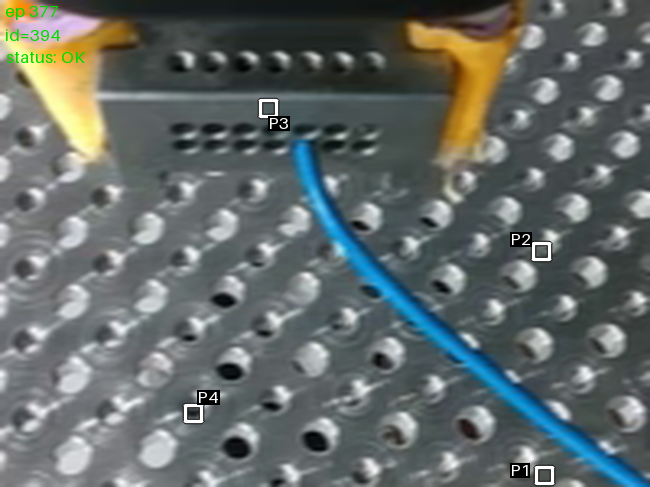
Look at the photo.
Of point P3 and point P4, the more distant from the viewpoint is point P4.
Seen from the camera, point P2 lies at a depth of 27.4 cm.
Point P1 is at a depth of 24.5 cm.
